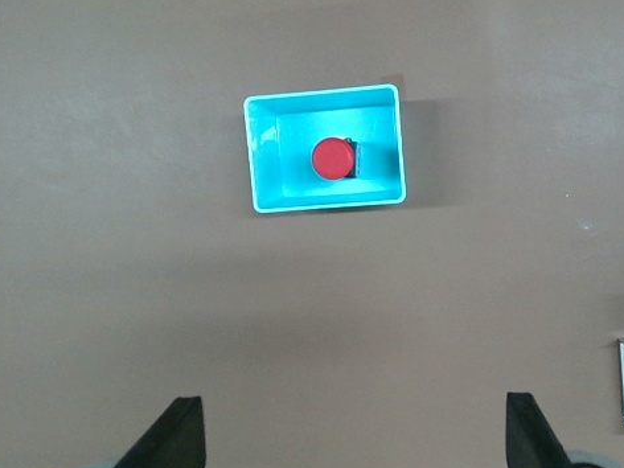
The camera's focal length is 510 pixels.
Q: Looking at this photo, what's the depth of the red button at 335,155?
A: around 46.4 centimetres
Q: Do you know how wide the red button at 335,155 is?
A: around 3.9 centimetres
